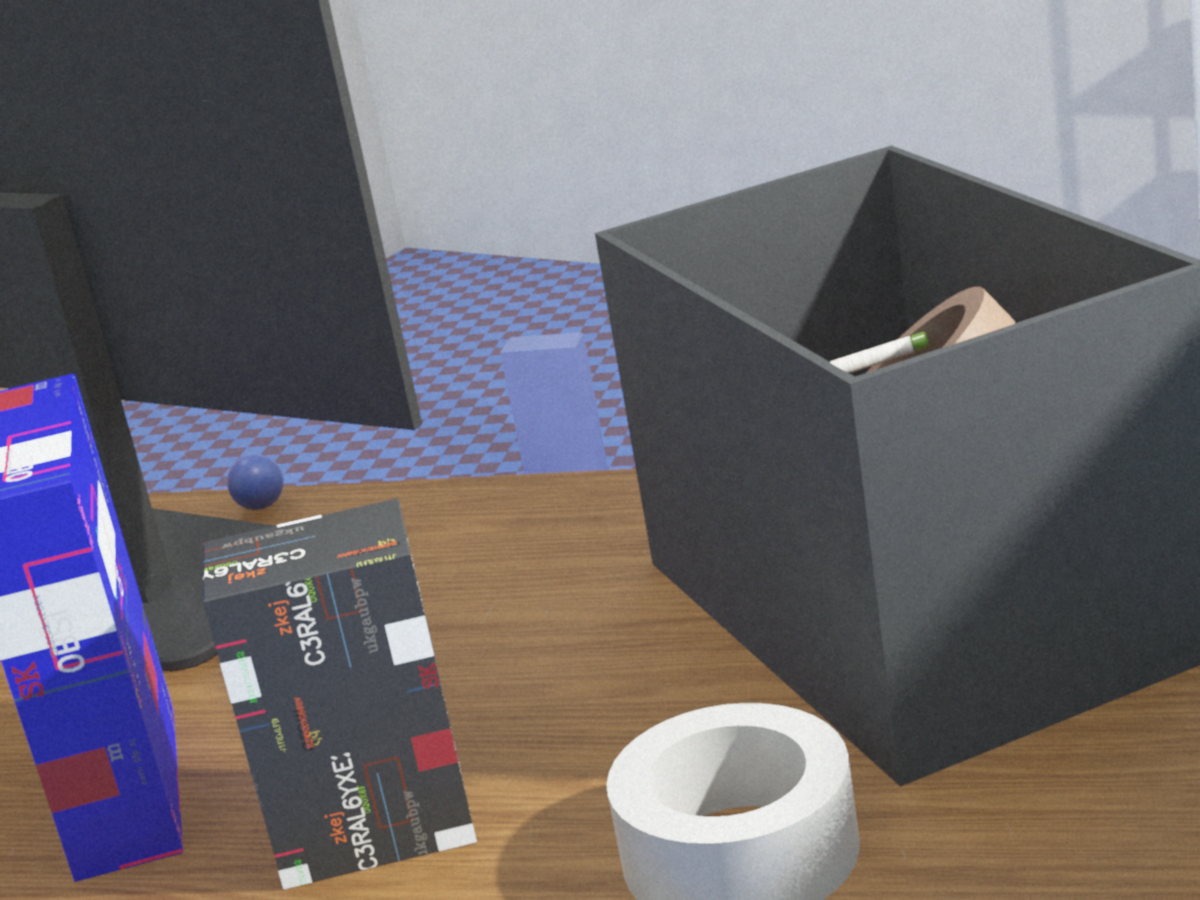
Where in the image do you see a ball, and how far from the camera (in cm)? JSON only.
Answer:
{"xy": [255, 481], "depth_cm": 141.6}

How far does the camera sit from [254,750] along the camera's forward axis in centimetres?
98.0

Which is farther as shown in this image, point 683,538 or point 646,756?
point 683,538

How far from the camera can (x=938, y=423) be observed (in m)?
0.94

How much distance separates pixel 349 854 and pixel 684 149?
3.35 metres

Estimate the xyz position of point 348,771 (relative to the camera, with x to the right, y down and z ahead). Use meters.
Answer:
(-0.124, 0.158, 0.994)

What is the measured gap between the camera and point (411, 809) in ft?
3.31

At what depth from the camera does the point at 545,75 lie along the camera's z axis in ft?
14.37

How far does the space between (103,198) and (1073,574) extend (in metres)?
0.60

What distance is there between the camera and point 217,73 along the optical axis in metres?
1.11

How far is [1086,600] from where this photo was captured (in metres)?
1.01

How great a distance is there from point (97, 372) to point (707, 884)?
0.55 metres

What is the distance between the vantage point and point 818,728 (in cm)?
97.9

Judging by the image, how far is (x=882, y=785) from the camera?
39.79 inches

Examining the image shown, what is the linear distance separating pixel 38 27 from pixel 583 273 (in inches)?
130.86

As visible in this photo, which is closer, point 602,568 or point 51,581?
point 51,581

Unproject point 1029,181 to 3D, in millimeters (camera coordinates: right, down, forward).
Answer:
(807, -504, 3800)
